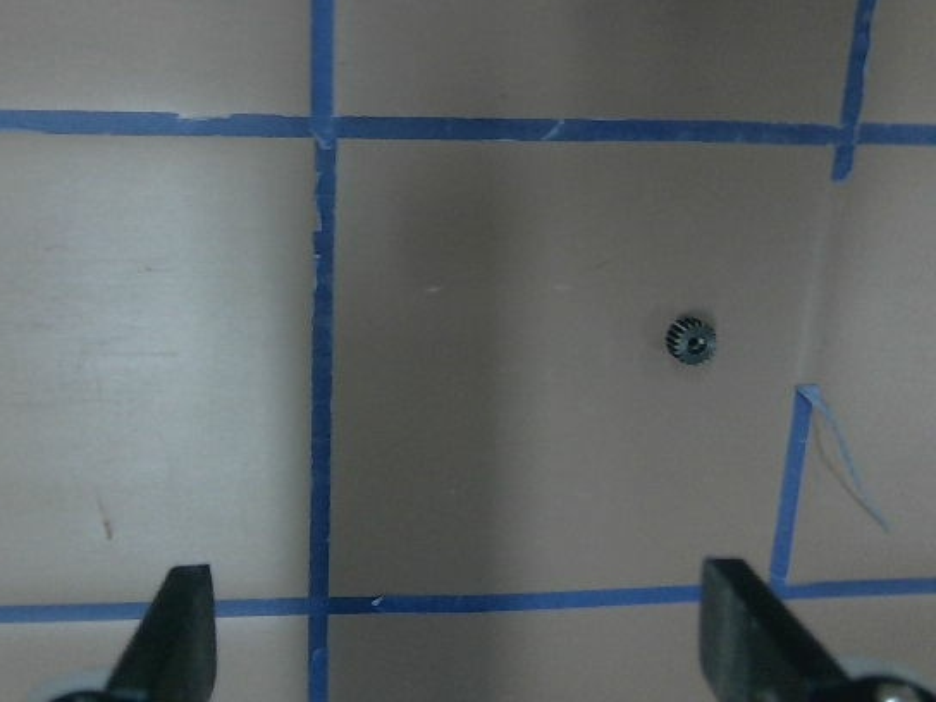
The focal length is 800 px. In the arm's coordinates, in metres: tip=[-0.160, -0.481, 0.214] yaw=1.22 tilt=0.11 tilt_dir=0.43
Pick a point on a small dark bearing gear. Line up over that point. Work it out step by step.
Small dark bearing gear: at (692, 341)
Spot straight below the gripper: (383, 326)
Gap right in the picture ≈ 0.149 m
Gap up in the picture ≈ -0.012 m
Picture right, in the arm's axes = (cos(yaw), sin(yaw)) = (cos(1.22), sin(1.22)) = (0.344, 0.939)
Picture up, in the arm's axes = (-sin(yaw), cos(yaw)) = (-0.939, 0.344)
Move = gap right × picture right + gap up × picture up = 0.149 × (0.344, 0.939) + (-0.012) × (-0.939, 0.344) = (0.063, 0.136) m
Target = tip + move = (-0.160, -0.481) + (0.063, 0.136) = (-0.097, -0.345) m
Length of the move = √(0.063² + 0.136²) = 0.150 m
Lined up before the move (within 0.02 m)? 0.150 ≥ 0.02, so no
